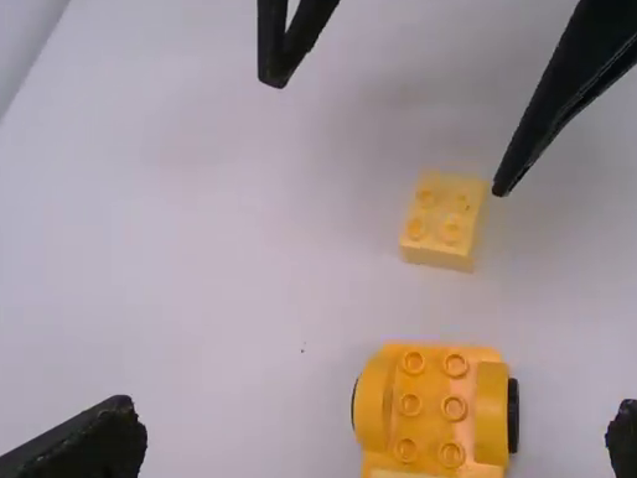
Determine the physical width of the loose pale yellow four-stud brick. A rough figure will do. approx. 3 centimeters
From the camera, how far is the loose pale yellow four-stud brick? A rough figure will do. approx. 21 centimeters
